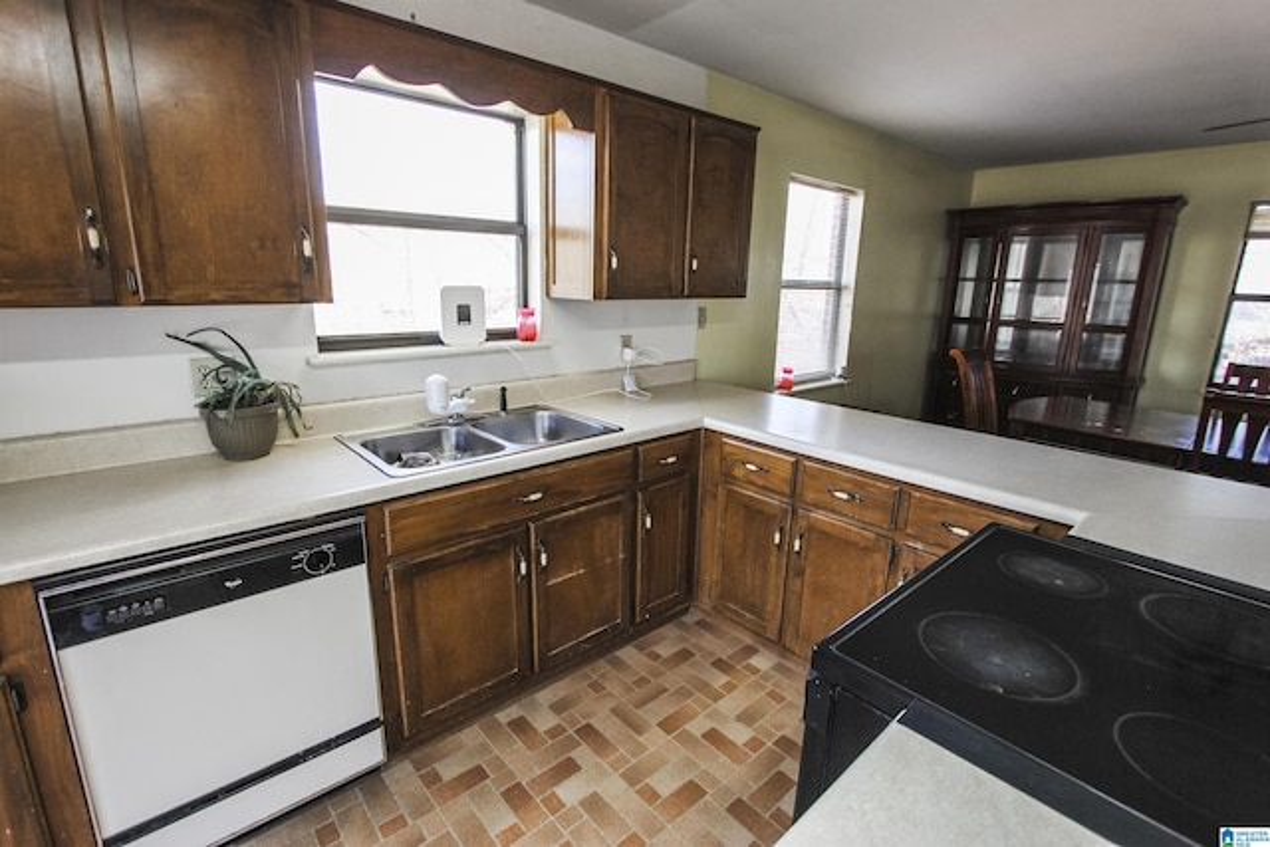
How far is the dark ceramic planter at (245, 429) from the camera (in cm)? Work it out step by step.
Edge pixels: (201, 415), (279, 415)
Physical size ≈ 22.0 cm
Apparent size = 279 - 201 = 78 px
Focal length ≈ 610 px
Distance from the camera = focal length * physical size / apparent size = 610 * 22.0 / 78 = 172.1 cm
